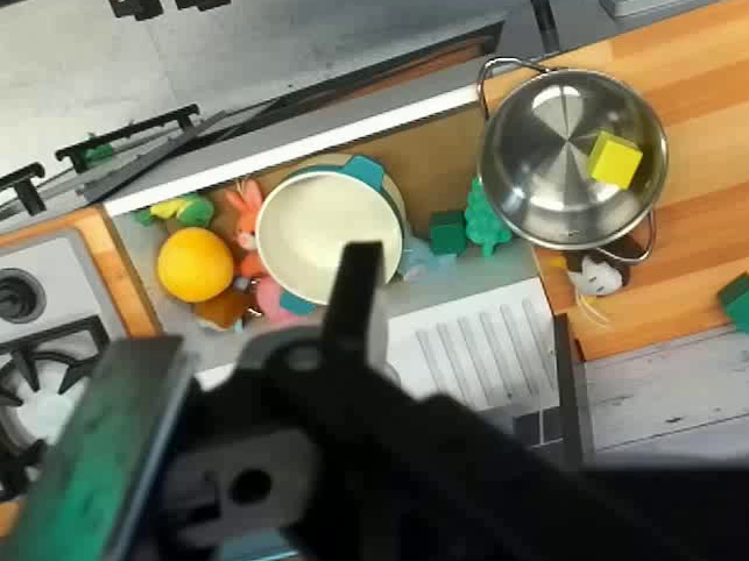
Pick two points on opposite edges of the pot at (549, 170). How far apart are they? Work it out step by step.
Actual size ≈ 13.5 cm
Opposite edges: (573, 70), (573, 250)
Size in pixels = 250 - 70 = 180 px
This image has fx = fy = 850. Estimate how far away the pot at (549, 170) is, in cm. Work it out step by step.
Distance = focal length * actual size / size in pixels = 850 * 13.5 / 180 = 63.8 cm
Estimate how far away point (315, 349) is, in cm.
11.5
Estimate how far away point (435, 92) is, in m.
0.704
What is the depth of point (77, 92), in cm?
130.3
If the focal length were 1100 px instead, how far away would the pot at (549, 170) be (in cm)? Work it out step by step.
Distance = focal length * actual size / size in pixels = 1100 * 13.5 / 180 = 82.5 cm
